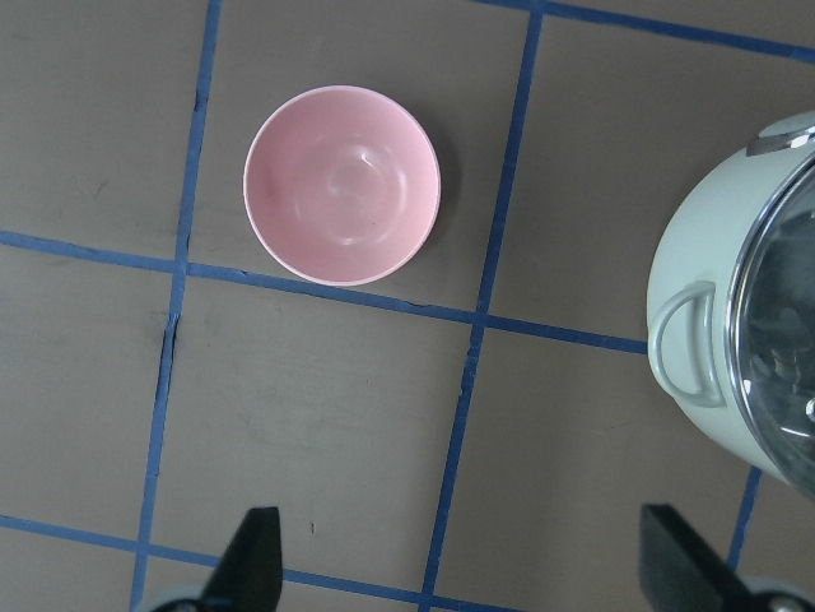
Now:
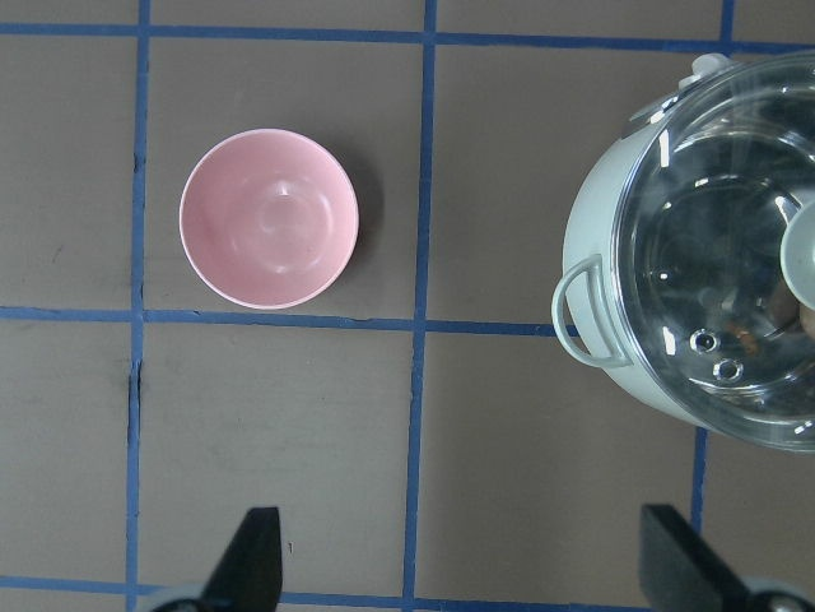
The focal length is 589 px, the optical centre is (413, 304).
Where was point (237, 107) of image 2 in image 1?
[316, 54]
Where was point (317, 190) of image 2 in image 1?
[395, 161]
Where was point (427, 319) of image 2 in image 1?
[489, 314]
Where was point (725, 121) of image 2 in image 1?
out of view
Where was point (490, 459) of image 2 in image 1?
[533, 468]
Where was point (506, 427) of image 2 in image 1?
[554, 437]
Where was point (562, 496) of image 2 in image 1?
[601, 514]
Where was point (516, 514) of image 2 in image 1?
[550, 526]
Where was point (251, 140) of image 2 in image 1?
[334, 97]
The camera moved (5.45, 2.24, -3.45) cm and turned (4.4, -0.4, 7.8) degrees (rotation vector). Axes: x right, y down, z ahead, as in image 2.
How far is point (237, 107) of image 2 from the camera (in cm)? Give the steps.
Same point in image 1: (316, 54)
Lens distortion: small
Without the rotation = (316, 54) rotated by (-4.4, 0.4, -7.8) degrees = (294, 120)
Disparity in x = 294 - 237 = 57 px
Pixels from centre = 294 - 413 = -119 px
Depth = (focal length · move right - pixels from centre · move ahead) / disparity = (589 · 5.45 - (-119) · (-3.45)) / 57 = (3210.05 - 410.55) / 57 = 2799.5 / 57 = 49.1 cm
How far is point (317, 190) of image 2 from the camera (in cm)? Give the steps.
Same point in image 1: (395, 161)
Lens distortion: small
Without the rotation = (395, 161) rotated by (-4.4, 0.4, -7.8) degrees = (383, 211)
Disparity in x = 383 - 317 = 66 px
Pixels from centre = 383 - 413 = -30 px
Depth = (focal length · move right - pixels from centre · move ahead) / disparity = (589 · 5.45 - (-30) · (-3.45)) / 66 = (3210.05 - 103.5) / 66 = 3106.55 / 66 = 47.1 cm
